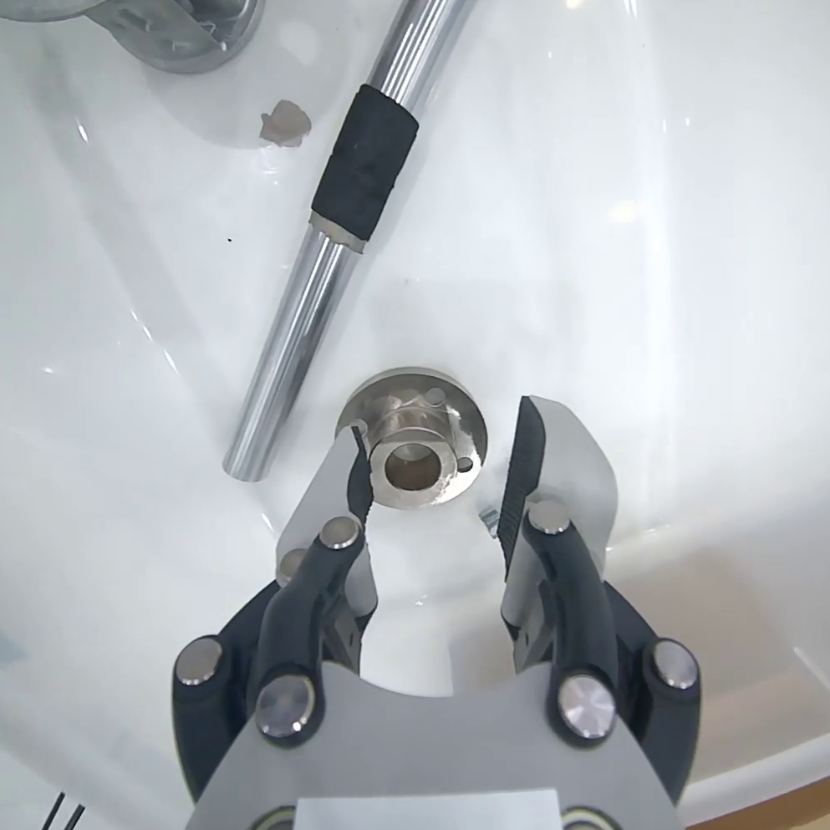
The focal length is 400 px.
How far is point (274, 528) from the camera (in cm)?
17.0
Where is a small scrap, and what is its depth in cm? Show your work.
Location: (287, 124)
Opposite edges: (269, 141), (301, 109)
Apparent size = √((301 − 269)² + (141 − 109)²) = 45 px
Real size ≈ 1.4 cm
Distance = focal length × real size ÷ apparent size = 400 × 1.4 ÷ 45 = 12.4 cm
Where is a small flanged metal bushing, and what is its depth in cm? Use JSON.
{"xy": [412, 457], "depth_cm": 14.3}
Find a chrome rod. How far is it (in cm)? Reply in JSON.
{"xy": [323, 246], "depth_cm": 11.8}
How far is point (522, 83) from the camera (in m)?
0.115
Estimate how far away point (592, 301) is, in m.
0.144
